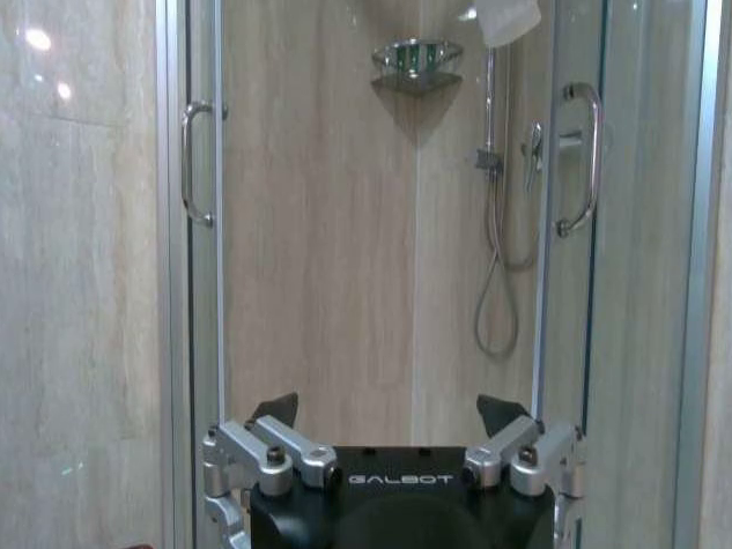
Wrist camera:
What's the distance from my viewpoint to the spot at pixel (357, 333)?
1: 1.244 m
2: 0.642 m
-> 1
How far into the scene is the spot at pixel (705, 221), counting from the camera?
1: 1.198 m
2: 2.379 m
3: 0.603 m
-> 3
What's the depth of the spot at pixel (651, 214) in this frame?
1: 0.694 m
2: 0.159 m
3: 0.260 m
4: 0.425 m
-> 1
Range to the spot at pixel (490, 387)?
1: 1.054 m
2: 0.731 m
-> 1
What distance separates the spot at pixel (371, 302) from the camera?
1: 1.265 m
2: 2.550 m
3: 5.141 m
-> 1
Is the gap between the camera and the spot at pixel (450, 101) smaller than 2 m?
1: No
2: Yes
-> 2
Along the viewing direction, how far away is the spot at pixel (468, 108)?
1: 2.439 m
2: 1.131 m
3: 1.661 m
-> 2
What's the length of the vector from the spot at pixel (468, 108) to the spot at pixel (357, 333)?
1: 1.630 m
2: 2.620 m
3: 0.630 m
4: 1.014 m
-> 3
